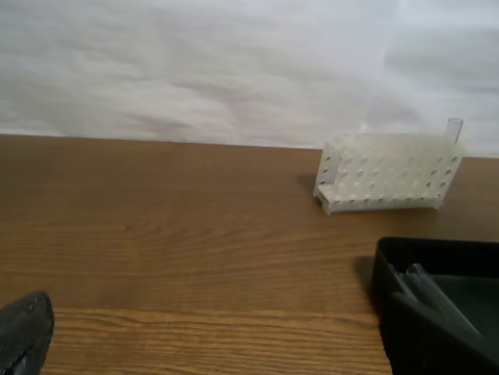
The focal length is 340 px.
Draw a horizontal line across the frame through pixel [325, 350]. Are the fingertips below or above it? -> In the frame, the fingertips are above pixel [325, 350].
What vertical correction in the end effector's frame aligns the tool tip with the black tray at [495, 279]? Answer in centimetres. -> In the gripper's own frame, the vertical correction needed to align with the black tray at [495, 279] is 17.1 centimetres down.
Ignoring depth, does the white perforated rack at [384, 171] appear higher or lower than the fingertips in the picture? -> The white perforated rack at [384, 171] is higher in the picture.
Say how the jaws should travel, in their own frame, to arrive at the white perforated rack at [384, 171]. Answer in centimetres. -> Move 21.2 centimetres to the right, 10.0 centimetres down and 33.9 centimetres forward.
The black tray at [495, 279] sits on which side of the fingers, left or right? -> For the black tray at [495, 279], it's right.
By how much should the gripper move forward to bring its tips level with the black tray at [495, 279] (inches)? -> The black tray at [495, 279]: 8.4 inches.
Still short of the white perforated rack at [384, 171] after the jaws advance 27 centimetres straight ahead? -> yes
